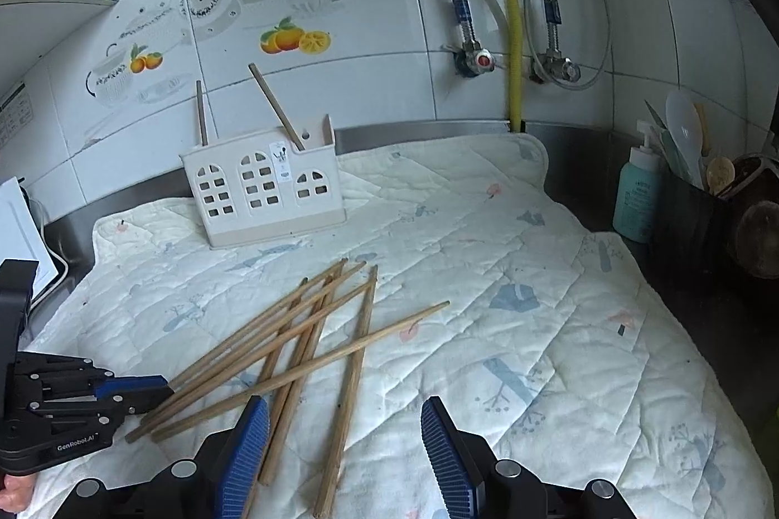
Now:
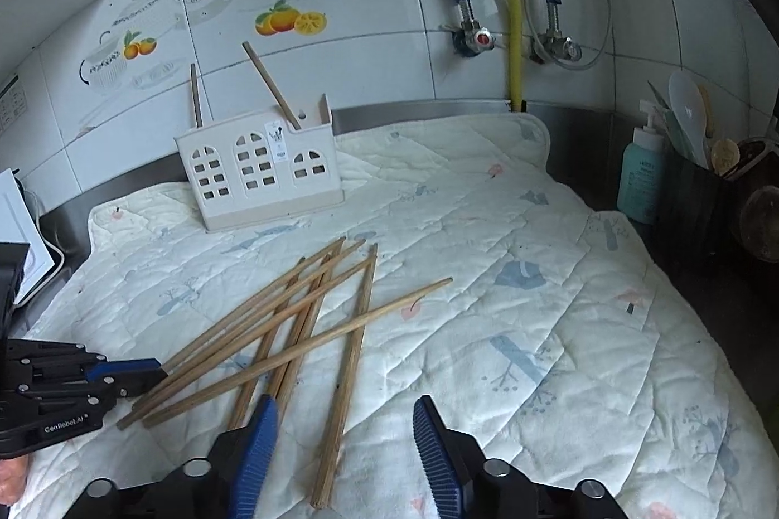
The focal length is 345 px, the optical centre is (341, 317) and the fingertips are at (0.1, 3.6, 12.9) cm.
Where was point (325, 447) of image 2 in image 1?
[326, 463]
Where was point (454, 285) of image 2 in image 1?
[451, 307]
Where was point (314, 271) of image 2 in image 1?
[317, 293]
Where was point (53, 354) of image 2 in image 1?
[60, 369]
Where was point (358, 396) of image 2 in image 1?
[359, 415]
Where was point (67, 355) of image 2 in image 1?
[75, 370]
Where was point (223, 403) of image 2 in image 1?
[229, 420]
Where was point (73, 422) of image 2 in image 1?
[85, 441]
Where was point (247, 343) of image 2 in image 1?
[252, 362]
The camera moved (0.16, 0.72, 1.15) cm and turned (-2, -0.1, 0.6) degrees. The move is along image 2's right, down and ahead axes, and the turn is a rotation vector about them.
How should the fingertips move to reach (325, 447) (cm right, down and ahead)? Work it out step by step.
Match in image 1: (326, 463)
Lens distortion: small
With the camera's turn undone = (326, 463) rotated by (2, 0.1, -0.6) degrees = (328, 449)
Parallax in x = 328 - 325 = 3 px, too small to triangulate
Depth ≈ 16.9 cm
Right of the camera ≈ -0.9 cm
Down from the camera ≈ 6.7 cm
Offset = (right, down, depth) - fingertips = (-0.9, 6.7, 16.9) - (0.1, 3.6, 12.9) = (-1.0, 3.1, 4.0) cm
If I closed now, would that point be between the fingertips? no
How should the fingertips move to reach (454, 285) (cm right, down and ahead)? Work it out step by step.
Match in image 1: (451, 307)
Lens distortion: small
With the camera's turn undone = (451, 307) rotated by (2, 0.1, -0.6) degrees = (452, 294)
Parallax in y = 294 - 285 = 9 px, too small to triangulate
Depth ≈ 25.3 cm
Right of the camera ≈ 8.7 cm
Down from the camera ≈ -2.5 cm
Offset = (right, down, depth) - fingertips = (8.7, -2.5, 25.3) - (0.1, 3.6, 12.9) = (8.6, -6.1, 12.4) cm
If I closed now, would that point be between the fingertips? no
